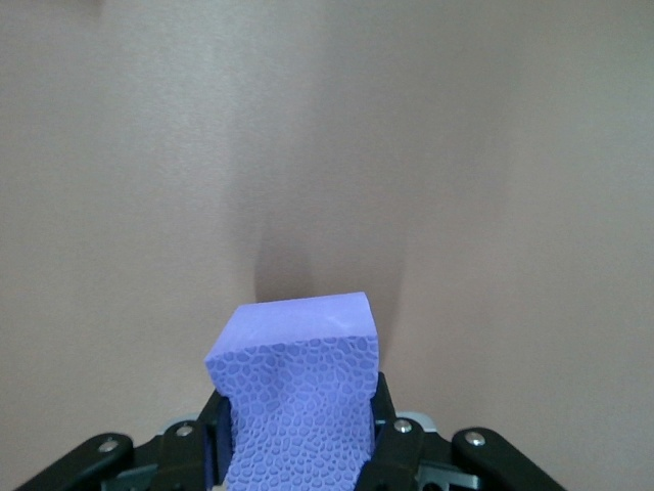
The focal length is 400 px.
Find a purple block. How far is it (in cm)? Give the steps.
Location: (293, 363)
Edge pixels: (219, 391), (374, 391)
Size in pixels = 374 - 219 = 155 px
Real size: about 5.1 cm
Depth = focal length * real size / size in pixels = 400 * 5.1 / 155 = 13.2 cm
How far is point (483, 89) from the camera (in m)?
0.210
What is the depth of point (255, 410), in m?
0.130
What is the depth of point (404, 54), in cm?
20.5
